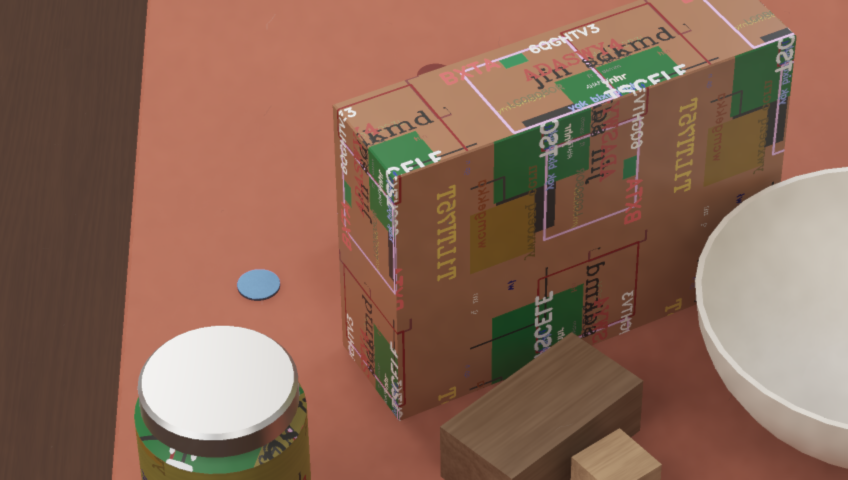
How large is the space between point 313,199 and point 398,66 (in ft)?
0.411

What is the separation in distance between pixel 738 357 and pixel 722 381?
2.4 centimetres

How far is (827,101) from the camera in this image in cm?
148.1

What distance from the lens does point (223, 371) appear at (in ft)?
3.784

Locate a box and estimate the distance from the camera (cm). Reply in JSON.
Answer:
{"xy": [549, 189], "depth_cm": 124.5}

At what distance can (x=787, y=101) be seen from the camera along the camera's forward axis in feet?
4.240

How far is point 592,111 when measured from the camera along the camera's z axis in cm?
122.7

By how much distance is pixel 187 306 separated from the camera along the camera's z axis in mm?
1360

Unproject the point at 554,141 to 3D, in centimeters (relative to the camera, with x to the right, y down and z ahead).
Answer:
(6.2, -4.6, 122.7)

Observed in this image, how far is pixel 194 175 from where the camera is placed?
4.717 feet

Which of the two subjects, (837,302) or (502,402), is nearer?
(502,402)

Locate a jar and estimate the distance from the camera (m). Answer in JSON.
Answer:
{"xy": [221, 409], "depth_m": 1.136}

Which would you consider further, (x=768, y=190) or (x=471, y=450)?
(x=768, y=190)

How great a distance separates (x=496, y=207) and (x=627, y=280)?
0.369 feet

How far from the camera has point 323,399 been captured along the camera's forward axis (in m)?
1.308

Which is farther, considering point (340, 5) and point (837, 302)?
point (340, 5)

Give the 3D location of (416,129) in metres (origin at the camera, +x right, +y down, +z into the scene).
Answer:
(-0.004, -0.052, 1.214)

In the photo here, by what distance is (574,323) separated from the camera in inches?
51.83

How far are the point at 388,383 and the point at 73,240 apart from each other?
60.16 inches
